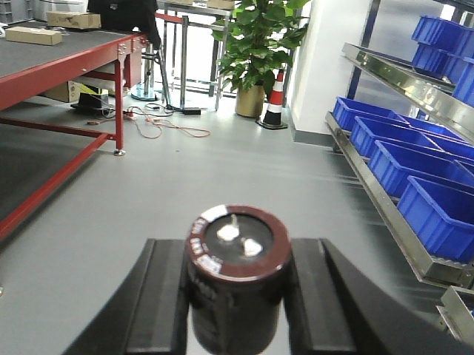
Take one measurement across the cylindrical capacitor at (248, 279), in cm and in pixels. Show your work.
Actual size: about 2.5 cm
Edge pixels: (190, 279), (284, 279)
Size in pixels = 284 - 190 = 94 px
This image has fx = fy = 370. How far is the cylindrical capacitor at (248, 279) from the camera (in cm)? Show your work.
Depth = focal length * actual size / size in pixels = 370 * 2.5 / 94 = 9.8 cm
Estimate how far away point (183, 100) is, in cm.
334.3
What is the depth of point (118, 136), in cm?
243.3
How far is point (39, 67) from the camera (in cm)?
147.2
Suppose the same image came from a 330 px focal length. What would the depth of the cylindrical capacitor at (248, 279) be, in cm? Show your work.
Depth = focal length * actual size / size in pixels = 330 * 2.5 / 94 = 8.8 cm
